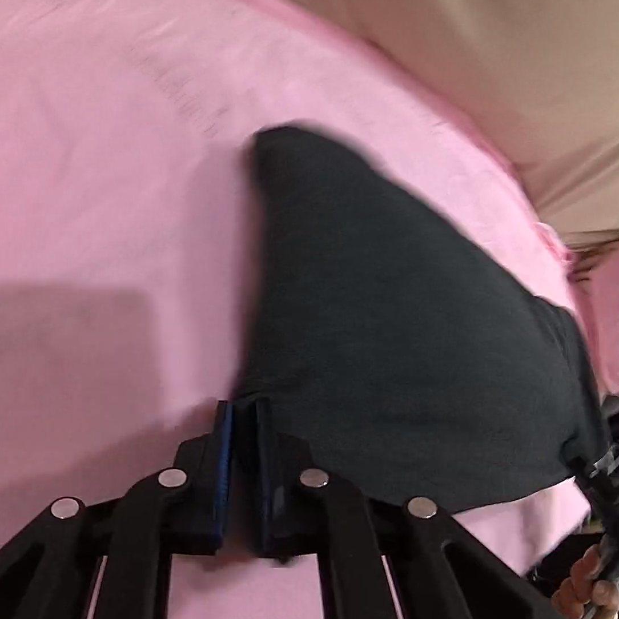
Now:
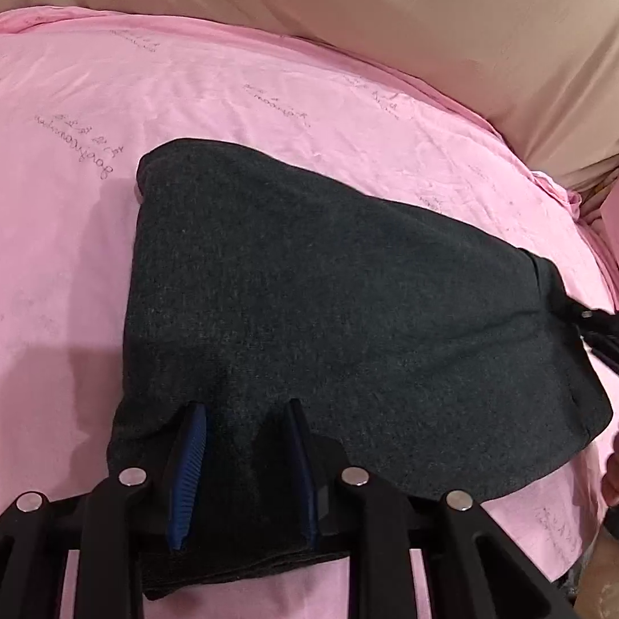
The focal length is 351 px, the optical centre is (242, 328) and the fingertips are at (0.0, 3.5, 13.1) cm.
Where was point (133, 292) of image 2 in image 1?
[271, 273]
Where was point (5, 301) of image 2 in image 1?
[106, 247]
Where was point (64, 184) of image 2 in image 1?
[164, 134]
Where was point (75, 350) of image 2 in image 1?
[189, 317]
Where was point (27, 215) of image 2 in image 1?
[125, 160]
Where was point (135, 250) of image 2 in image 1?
[257, 226]
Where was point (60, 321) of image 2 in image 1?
[174, 281]
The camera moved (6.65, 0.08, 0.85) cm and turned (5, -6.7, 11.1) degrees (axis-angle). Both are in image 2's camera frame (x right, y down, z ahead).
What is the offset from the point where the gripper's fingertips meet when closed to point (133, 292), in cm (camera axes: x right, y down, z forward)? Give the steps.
Match in image 1: (271, 273)
Lens distortion: small
Corrected for the turn = (271, 273) rotated by (-5, 6.7, -11.1) degrees = (304, 295)
Disparity in x = 304 − 133 = 171 px
Pixels from centre = 304 − 242 = 62 px
Depth = (focal length × move right − pixels from centre × move ahead) / disparity = (351 × 6.65 − 62 × 0.85) / 171 = (2334.15 − 52.7) / 171 = 2281.45 / 171 = 13.3 cm
Right of the camera ≈ -4.3 cm
Down from the camera ≈ -1.4 cm
Offset = (right, down, depth) − fingertips = (-4.3, -1.4, 13.3) − (0.0, 3.5, 13.1) = (-4.3, -4.9, 0.2) cm
Would closing now pinch that exact spot? no
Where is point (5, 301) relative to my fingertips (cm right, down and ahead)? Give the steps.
Match in image 1: (106, 247)
Lens distortion: too large to triangulate
Estimated depth ≈ 13.7 cm
Right of the camera ≈ -11.1 cm
Down from the camera ≈ -1.3 cm
Offset = (right, down, depth) − fingertips = (-11.1, -1.3, 13.7) − (0.0, 3.5, 13.1) = (-11.1, -4.8, 0.6) cm
Would closing now pinch that exact spot? no
